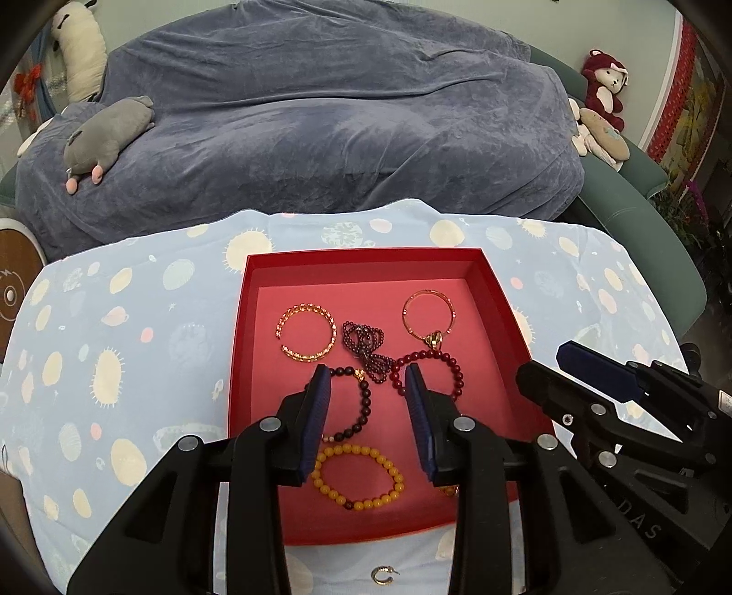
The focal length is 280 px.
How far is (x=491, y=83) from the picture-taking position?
0.845 metres

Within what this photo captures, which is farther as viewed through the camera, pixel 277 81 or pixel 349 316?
pixel 277 81

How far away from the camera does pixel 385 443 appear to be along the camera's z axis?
206 mm

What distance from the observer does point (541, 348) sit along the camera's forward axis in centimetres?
27.2

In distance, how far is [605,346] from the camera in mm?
276

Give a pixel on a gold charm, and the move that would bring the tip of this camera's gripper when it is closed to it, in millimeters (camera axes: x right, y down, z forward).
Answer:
(433, 339), offset (65, 5, 131)

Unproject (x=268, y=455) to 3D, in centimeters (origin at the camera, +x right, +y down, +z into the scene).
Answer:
(-2.7, 4.4, 6.6)

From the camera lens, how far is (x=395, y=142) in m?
0.695

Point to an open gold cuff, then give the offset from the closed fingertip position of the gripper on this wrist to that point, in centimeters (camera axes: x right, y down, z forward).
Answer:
(305,332), offset (-5.7, -0.2, 13.0)

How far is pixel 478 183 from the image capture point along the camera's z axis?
796 mm

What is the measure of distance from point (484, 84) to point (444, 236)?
1018 millimetres

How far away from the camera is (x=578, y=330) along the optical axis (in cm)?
29.2

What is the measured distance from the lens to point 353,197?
2.553 feet

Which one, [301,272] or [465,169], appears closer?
[301,272]

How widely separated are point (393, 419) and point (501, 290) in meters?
0.155

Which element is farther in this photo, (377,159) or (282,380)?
(377,159)

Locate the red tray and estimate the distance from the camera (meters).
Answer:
(497, 293), 0.257 meters

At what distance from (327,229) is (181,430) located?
282 mm

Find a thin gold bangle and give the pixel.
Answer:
(429,314)

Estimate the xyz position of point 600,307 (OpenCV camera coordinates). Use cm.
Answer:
(35.6, 1.5, 31.9)

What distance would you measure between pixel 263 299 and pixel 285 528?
0.710ft

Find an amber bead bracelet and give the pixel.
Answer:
(357, 476)

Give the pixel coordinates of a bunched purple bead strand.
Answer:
(366, 348)
